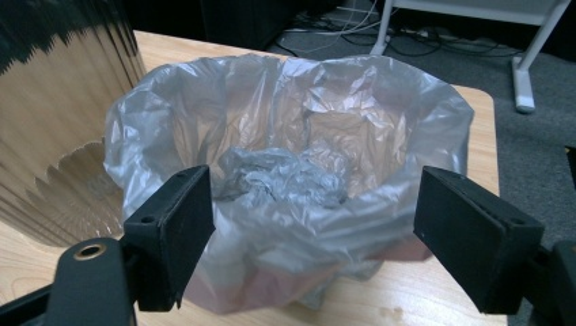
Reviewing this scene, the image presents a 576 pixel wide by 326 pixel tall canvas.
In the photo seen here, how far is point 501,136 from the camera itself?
1268 millimetres

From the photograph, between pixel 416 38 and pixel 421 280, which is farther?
pixel 416 38

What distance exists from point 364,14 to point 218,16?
1.112 meters

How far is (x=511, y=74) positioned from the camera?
1588 mm

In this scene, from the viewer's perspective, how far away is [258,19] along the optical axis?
1.658 meters

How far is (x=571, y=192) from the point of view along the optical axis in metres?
1.061

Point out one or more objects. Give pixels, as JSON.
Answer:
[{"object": "bag", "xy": [285, 169]}, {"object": "bin", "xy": [61, 116]}]

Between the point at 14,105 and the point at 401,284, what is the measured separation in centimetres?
31.9

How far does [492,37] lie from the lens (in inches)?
71.00

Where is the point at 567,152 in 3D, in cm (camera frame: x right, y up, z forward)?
(113.2, 4.0, 118.7)

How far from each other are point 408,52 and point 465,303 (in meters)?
1.811

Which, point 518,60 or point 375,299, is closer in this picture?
point 375,299

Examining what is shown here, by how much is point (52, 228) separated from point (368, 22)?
2123mm

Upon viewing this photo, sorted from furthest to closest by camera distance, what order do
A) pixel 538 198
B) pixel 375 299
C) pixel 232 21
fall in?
pixel 232 21, pixel 538 198, pixel 375 299

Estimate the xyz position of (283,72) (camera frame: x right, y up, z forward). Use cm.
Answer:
(-0.4, 9.2, 30.1)

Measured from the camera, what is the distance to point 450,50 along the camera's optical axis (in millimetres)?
1764

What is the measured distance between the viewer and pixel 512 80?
1544 mm

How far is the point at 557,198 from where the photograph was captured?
1045 mm
